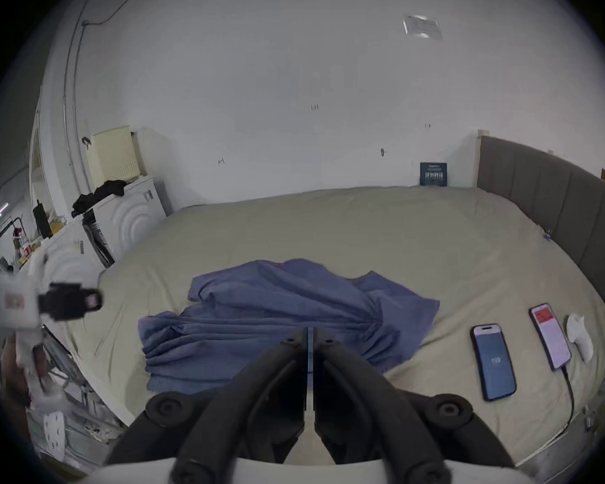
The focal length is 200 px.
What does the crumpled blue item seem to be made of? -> Fabric
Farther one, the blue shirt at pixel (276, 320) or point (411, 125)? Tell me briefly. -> Point (411, 125).
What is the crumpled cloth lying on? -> A bed with a beige sheet
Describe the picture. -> A crumpled blue cloth lies on a beige-sheeted bed in front of a black gripper, with two phones on the right and white appliances on the left.
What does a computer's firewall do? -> It monitors network traffic and blocks connections that its rules don't allow.
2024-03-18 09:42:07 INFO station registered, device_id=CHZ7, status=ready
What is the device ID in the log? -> CHZ7
